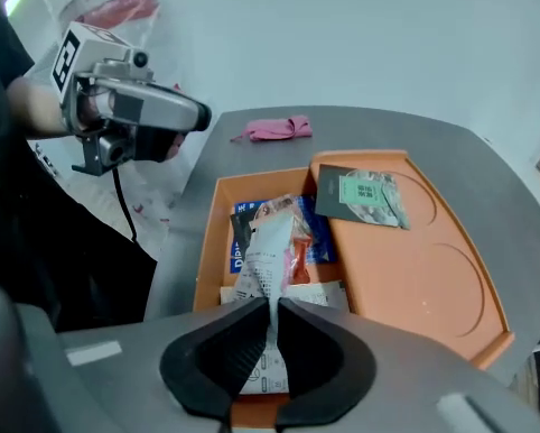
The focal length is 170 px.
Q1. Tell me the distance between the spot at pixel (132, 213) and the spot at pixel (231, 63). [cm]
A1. My estimate is 53.9 cm.

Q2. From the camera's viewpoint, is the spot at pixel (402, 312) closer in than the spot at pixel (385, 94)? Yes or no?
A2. yes

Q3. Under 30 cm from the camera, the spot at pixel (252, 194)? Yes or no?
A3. yes

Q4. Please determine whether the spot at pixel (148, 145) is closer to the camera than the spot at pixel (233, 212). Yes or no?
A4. yes

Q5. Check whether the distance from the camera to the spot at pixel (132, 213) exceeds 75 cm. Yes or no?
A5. no

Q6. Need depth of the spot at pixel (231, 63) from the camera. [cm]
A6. Roughly 42.0 cm from the viewpoint.

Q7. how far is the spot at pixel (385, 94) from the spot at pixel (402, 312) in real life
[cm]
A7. Best guess: 71.8 cm.

